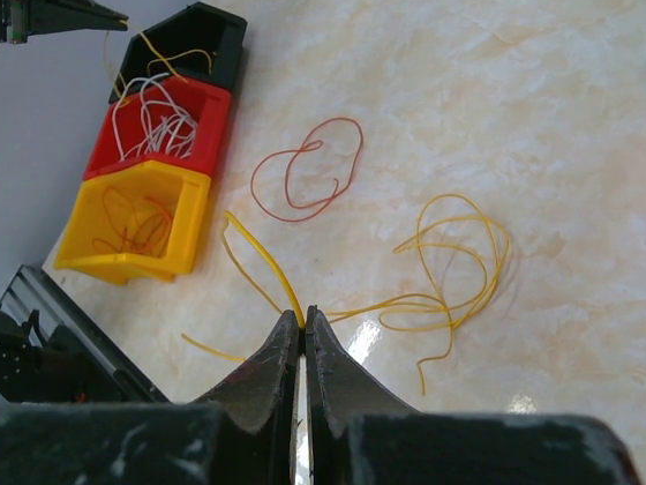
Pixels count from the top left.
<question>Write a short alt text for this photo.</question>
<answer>A robot gripper sorts coloured cables on a tabletop beside a row of small bins.</answer>
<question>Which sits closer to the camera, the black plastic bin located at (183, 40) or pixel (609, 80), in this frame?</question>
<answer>That's pixel (609, 80).</answer>
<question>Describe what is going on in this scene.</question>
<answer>A gripper at the bottom of the view is holding a yellow cable above a shiny, light-coloured surface. Other loose cables lie on the surface, and three joined bins in different colours sit at the upper left with cables inside. Parts of other dark equipment show at the left edge.</answer>
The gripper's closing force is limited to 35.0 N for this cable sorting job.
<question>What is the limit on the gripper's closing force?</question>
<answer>35.0 N</answer>
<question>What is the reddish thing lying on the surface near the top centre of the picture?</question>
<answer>A thin, looped cable</answer>
